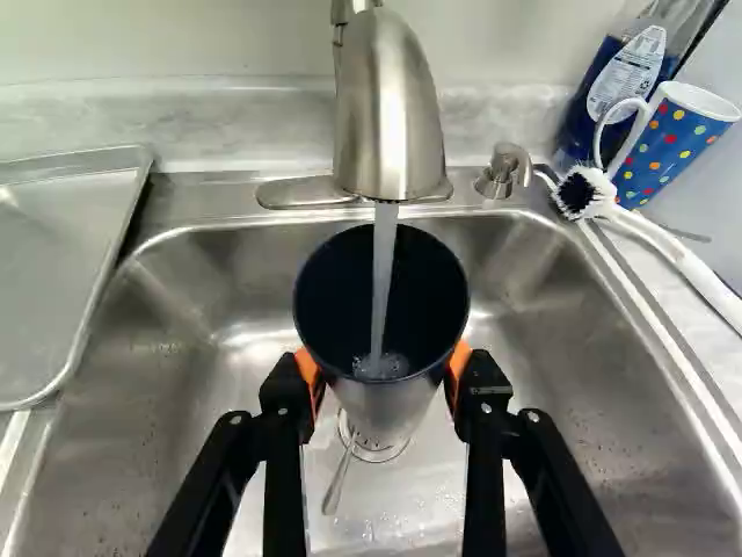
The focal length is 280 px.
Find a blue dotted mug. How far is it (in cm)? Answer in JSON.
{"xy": [684, 118], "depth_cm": 28.1}
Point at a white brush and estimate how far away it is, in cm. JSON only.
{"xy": [586, 194], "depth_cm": 34.2}
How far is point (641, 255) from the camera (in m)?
0.346
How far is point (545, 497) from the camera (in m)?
0.098
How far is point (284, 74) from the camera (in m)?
0.338
